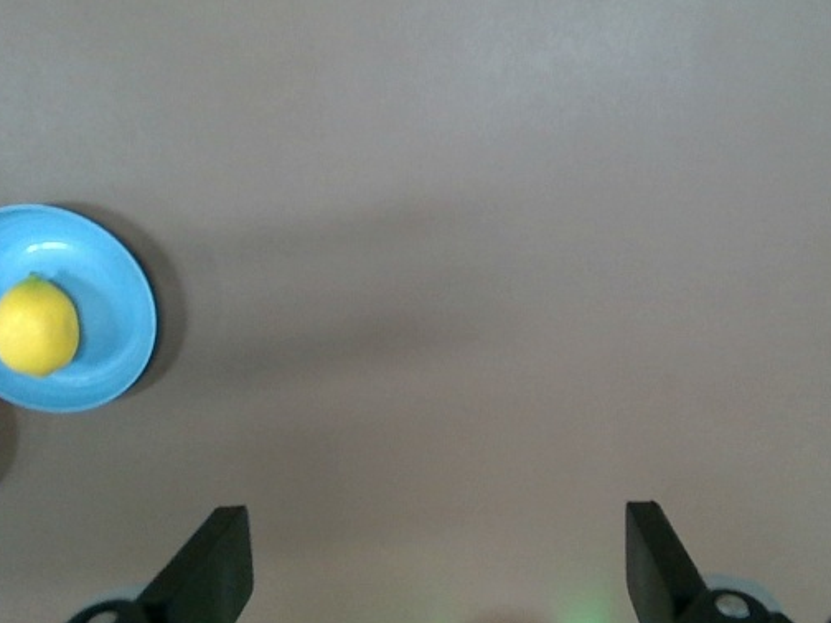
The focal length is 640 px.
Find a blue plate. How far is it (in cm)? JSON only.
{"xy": [10, 243], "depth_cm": 57.7}
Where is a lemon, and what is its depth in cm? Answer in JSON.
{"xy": [37, 318], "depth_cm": 54.8}
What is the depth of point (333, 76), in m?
0.560
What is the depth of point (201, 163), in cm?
57.6
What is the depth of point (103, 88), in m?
0.558
